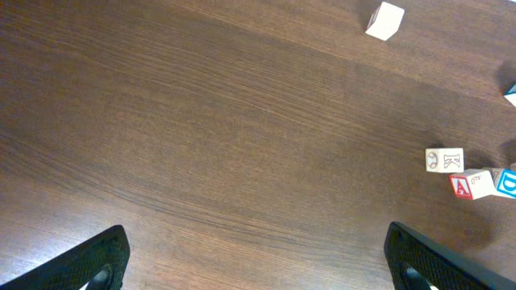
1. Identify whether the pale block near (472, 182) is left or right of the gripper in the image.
Right, that's it.
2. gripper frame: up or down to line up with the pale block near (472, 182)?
It's down.
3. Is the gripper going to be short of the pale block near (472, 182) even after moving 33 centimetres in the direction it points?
no
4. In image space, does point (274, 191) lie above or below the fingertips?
Point (274, 191) appears above the fingertips in the photo.
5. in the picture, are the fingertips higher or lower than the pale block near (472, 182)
The fingertips are lower in the picture.
